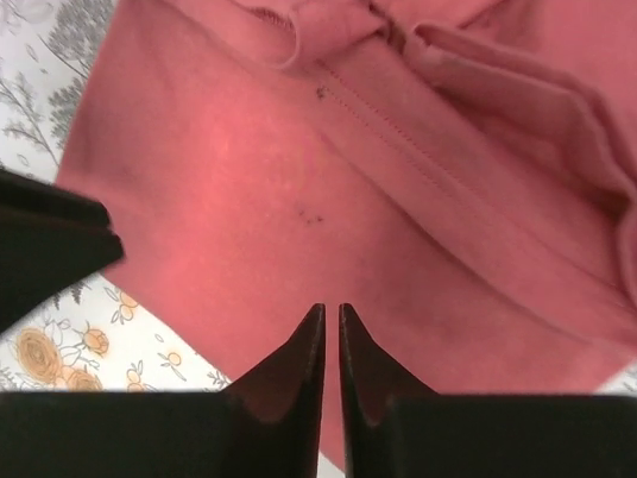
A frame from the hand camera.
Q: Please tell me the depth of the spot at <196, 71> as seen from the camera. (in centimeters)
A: It's about 20.5 cm away.
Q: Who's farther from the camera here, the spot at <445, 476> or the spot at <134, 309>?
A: The spot at <134, 309> is the more distant one.
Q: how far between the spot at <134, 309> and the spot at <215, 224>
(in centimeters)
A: roughly 9.2 cm
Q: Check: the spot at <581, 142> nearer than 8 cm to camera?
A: Nope.
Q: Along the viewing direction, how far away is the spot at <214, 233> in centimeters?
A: 21.5 cm or so.
